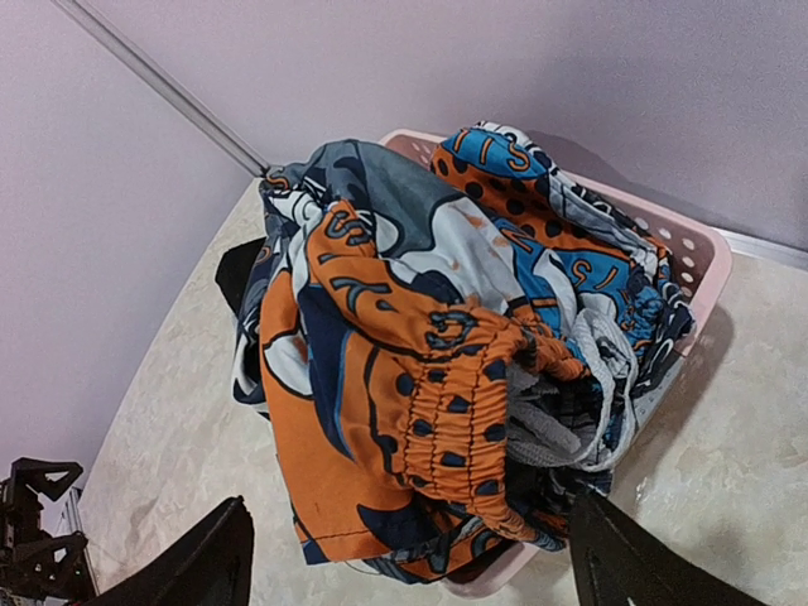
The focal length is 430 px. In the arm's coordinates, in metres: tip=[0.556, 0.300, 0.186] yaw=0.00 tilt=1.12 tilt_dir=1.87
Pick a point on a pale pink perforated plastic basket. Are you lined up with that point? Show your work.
Pale pink perforated plastic basket: pixel (702, 255)
Where the gripper would land if it went straight down: (502, 531)
Offset right in the picture ≈ 0.111 m
Offset up in the picture ≈ 0.112 m
Picture right, in the arm's axes = (cos(yaw), sin(yaw)) = (cos(0.00), sin(0.00)) = (1.000, 0.000)
Picture up, in the arm's axes = (-sin(yaw), cos(yaw)) = (0.000, 1.000)
Move = offset right × picture right + offset up × picture up = 0.111 × (1.000, 0.000) + 0.112 × (0.000, 1.000) = (0.111, 0.112) m
Target = tip + move = (0.556, 0.300) + (0.111, 0.112) = (0.667, 0.412) m
Distance to move = √(0.111² + 0.112²) = 0.158 m
Lined up (within 0.02 m)? 0.158 ≥ 0.02, so no
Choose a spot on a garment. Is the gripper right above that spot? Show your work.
Garment: pixel (399, 297)
Where the gripper would land if it went straight down: (502, 531)
Offset right in the picture ≈ -0.005 m
Offset up in the picture ≈ 0.070 m
Picture right, in the arm's axes = (cos(yaw), sin(yaw)) = (cos(0.00), sin(0.00)) = (1.000, 0.000)
Picture up, in the arm's axes = (-sin(yaw), cos(yaw)) = (0.000, 1.000)
Move = offset right × picture right + offset up × picture up = -0.005 × (1.000, 0.000) + 0.070 × (0.000, 1.000) = (-0.005, 0.070) m
Target = tip + move = (0.556, 0.300) + (-0.005, 0.070) = (0.551, 0.370) m
Distance to move = √((-0.005)² + 0.070²) = 0.070 m
Lined up (within 0.02 m)? 0.070 ≥ 0.02, so no
